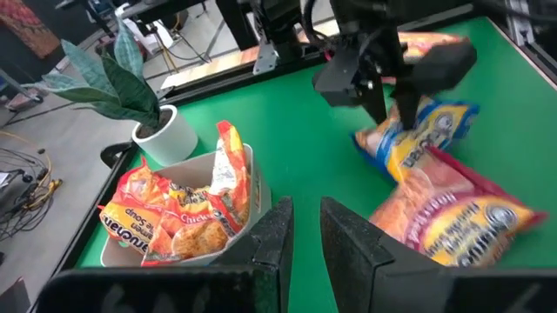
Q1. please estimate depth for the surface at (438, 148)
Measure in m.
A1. 0.318m

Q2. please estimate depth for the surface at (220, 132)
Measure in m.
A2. 0.320m

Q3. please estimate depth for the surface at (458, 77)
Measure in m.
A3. 0.250m

